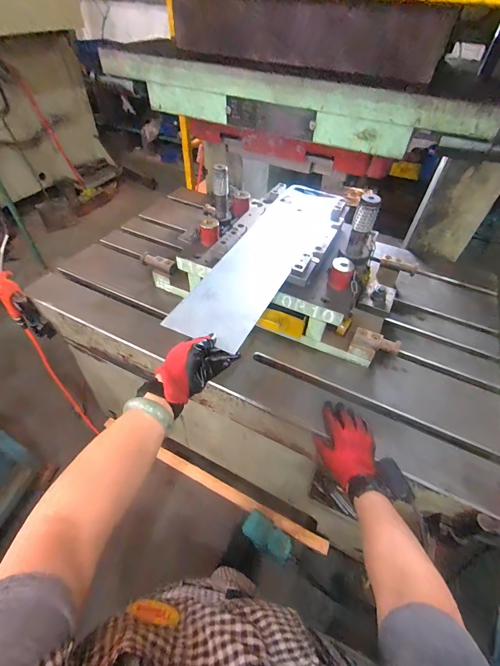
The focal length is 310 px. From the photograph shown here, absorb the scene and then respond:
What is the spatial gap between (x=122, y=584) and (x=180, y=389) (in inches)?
46.16

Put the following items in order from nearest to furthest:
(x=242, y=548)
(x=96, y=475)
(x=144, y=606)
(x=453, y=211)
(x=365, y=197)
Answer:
(x=144, y=606) < (x=96, y=475) < (x=365, y=197) < (x=453, y=211) < (x=242, y=548)

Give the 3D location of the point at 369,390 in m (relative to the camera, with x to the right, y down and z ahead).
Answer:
(0.294, 0.141, 0.770)

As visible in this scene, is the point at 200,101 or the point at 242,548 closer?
the point at 200,101

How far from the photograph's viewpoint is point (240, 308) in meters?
0.613

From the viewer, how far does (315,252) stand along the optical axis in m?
0.750

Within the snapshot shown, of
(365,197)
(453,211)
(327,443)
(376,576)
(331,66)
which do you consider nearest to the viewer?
(376,576)

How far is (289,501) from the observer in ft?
4.083

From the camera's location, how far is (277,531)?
4.006 feet

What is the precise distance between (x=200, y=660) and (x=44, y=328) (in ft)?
3.107

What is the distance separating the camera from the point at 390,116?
0.416m

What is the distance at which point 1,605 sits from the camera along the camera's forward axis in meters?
0.221

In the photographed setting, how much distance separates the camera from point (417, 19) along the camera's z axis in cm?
40.0

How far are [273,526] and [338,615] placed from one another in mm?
357

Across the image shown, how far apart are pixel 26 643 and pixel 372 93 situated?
2.083 ft

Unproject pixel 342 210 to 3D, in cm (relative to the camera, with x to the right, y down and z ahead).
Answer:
(25.4, -33.9, 86.2)

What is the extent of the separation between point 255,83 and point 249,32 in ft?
0.391

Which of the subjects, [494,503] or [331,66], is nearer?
[331,66]

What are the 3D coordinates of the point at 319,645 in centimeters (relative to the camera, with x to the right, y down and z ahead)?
(5.7, 25.9, 25.9)

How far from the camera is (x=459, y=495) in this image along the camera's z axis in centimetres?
63.5

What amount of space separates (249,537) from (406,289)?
1.087 meters

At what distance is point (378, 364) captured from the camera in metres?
0.813
